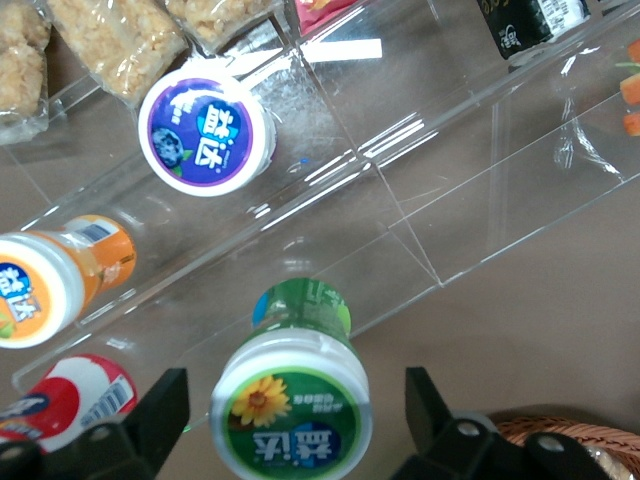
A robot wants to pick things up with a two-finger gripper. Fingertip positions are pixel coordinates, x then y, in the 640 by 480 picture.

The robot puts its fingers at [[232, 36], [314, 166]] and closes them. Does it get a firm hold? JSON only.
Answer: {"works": false, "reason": "slips"}

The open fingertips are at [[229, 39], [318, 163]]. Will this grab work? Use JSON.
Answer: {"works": false, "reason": "slips"}

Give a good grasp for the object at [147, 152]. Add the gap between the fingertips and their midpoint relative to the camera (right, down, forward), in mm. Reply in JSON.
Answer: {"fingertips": [[208, 210], [231, 56]], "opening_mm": 77, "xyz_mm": [-53, -53, 193]}

